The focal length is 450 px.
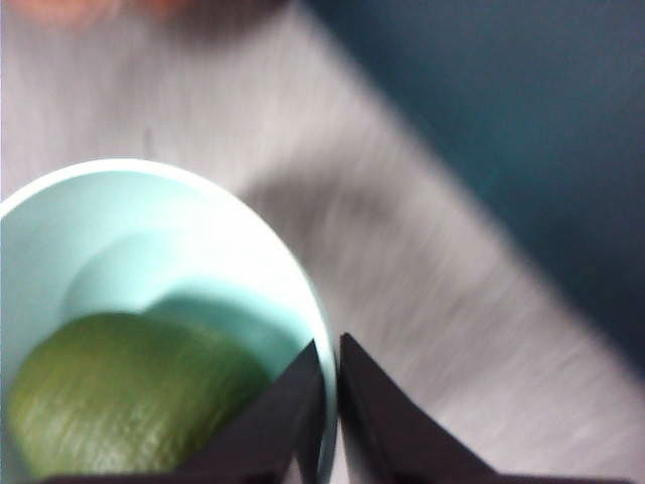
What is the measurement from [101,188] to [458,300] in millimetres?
136

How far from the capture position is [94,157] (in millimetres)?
213

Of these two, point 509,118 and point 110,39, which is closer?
point 509,118

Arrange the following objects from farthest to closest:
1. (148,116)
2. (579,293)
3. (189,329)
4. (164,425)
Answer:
(148,116) → (579,293) → (189,329) → (164,425)

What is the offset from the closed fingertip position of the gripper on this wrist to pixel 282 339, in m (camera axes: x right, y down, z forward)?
(-0.016, 0.002, 0.022)

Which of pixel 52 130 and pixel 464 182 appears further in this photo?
pixel 52 130

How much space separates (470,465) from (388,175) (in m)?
0.14

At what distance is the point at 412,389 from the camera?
189mm

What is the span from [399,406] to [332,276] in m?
0.11

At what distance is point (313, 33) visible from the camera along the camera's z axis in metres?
0.20

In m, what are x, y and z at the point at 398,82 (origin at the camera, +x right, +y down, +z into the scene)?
(0.028, -0.065, 0.187)

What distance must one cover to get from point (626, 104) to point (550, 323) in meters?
0.09

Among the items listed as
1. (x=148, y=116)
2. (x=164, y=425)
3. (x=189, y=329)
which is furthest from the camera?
(x=148, y=116)

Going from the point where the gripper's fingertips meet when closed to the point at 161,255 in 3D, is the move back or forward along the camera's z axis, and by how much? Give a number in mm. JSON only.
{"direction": "forward", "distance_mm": 31}

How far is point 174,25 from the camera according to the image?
207mm

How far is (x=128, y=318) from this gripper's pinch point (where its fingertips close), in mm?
64

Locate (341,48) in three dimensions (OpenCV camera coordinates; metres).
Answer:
(0.004, -0.080, 0.191)

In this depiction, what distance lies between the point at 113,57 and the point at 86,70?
0.01m

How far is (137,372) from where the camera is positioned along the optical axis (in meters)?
0.12

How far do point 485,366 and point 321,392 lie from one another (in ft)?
0.35

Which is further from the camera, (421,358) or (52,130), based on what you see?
(52,130)

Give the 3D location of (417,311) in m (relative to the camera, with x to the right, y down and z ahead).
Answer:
(0.036, 0.029, 0.189)

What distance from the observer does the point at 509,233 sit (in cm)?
18.0

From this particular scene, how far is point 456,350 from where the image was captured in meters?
0.19

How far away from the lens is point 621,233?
0.569ft

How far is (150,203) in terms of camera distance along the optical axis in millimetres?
142

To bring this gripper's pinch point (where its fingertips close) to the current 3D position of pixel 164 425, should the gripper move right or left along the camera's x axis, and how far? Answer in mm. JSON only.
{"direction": "left", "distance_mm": 43}
